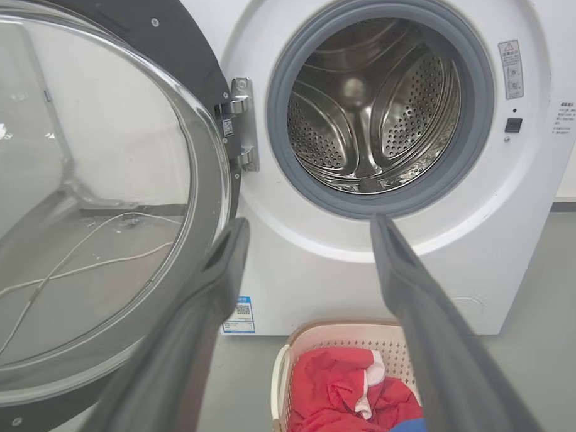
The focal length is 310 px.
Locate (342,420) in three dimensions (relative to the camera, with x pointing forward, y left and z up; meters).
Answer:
(0.442, -0.077, -0.294)

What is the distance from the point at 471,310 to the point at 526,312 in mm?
254

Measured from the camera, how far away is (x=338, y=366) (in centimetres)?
53.0

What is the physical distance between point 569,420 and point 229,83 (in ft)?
2.70

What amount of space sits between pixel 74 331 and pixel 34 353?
0.111 feet

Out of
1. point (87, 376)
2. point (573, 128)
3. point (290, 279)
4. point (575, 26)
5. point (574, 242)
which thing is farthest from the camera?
point (574, 242)

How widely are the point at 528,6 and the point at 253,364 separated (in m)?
0.76

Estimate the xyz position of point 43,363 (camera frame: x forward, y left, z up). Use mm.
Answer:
(283, 210, -127)

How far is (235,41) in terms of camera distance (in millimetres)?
419

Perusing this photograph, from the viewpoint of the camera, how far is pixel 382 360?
0.56m

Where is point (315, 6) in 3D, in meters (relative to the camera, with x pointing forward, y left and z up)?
(0.389, -0.035, 0.275)

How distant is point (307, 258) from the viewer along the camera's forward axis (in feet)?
1.86

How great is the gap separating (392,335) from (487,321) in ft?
0.79

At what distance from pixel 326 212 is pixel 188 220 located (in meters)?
0.24

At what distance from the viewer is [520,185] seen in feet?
1.48

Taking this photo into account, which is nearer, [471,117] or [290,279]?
[471,117]

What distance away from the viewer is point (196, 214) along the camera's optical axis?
386mm

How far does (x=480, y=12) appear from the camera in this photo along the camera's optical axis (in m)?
0.36

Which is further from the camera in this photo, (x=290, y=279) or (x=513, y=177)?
(x=290, y=279)

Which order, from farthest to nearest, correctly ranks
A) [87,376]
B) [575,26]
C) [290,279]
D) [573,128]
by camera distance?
[290,279] → [573,128] → [575,26] → [87,376]

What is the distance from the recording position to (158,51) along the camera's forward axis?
315 mm

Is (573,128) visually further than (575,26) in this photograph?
Yes

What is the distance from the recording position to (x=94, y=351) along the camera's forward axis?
1.010ft
